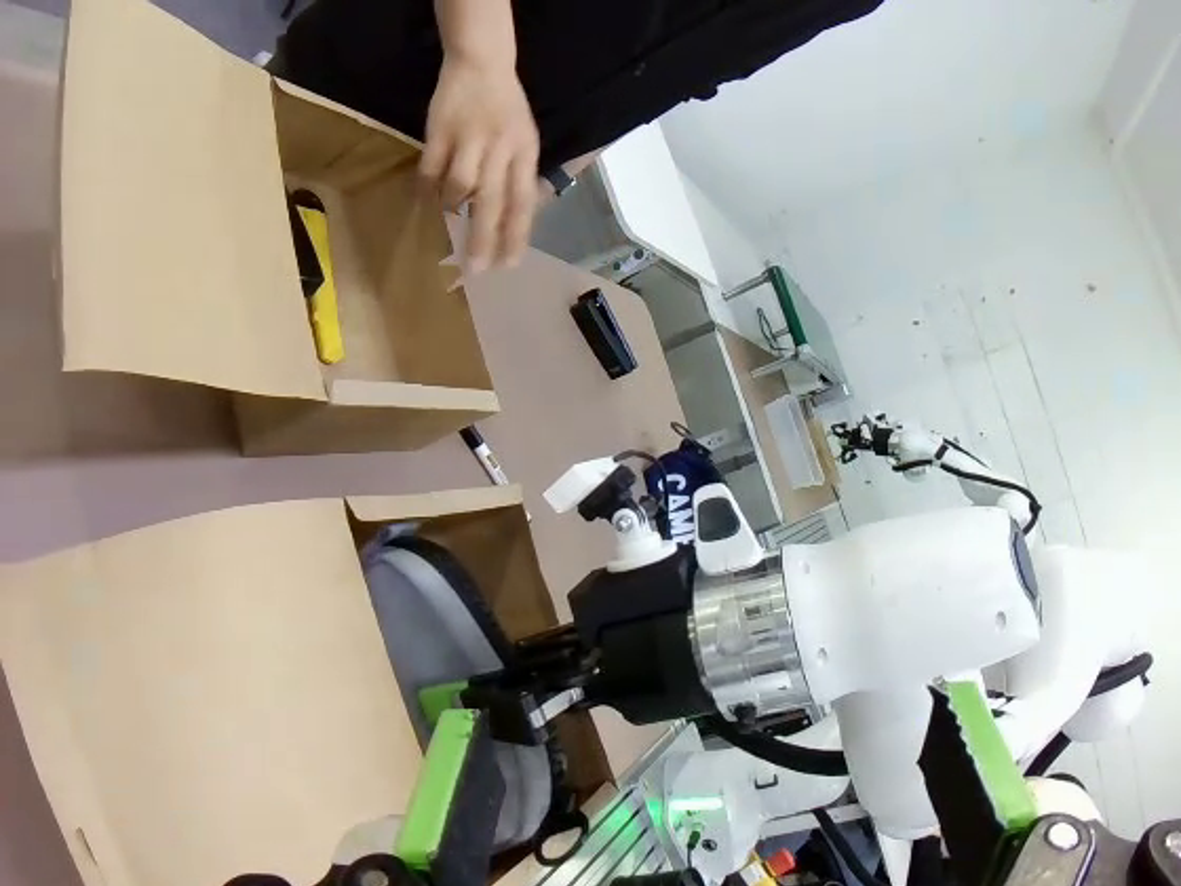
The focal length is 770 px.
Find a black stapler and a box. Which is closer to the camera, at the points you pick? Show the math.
Black stapler: pixel (606, 330), depth ≈ 97.3 cm
Box: pixel (171, 235), depth ≈ 28.4 cm
Depths: 28.4 < 97.3
Closer: box
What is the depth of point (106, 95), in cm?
24.1
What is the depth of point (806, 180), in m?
3.15
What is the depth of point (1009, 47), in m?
2.36
